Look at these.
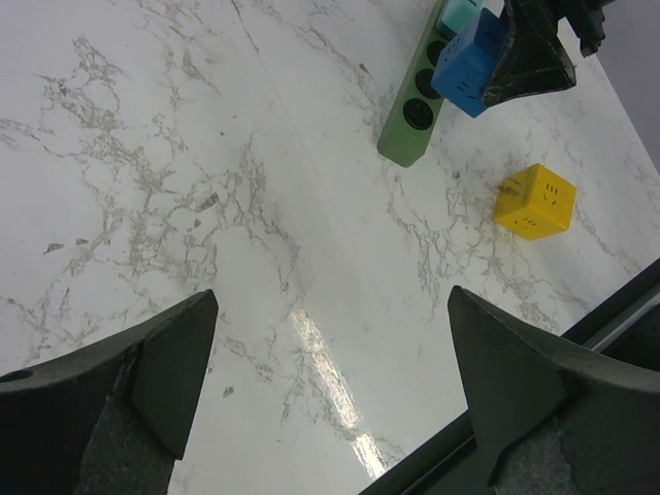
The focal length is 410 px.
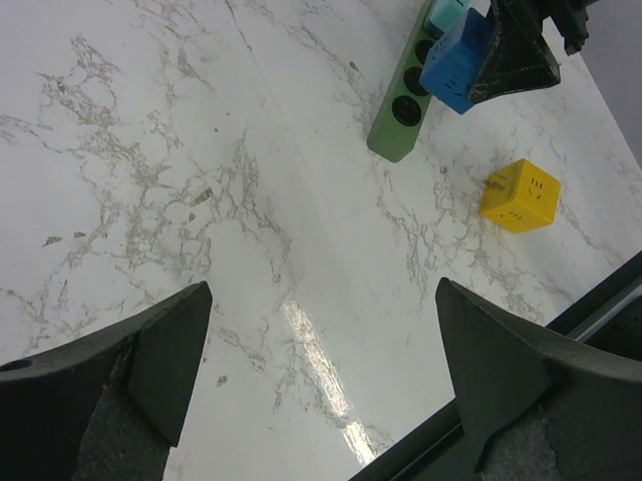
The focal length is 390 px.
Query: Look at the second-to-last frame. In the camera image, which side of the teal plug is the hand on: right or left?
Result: Left.
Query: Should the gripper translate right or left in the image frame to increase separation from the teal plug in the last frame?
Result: Left.
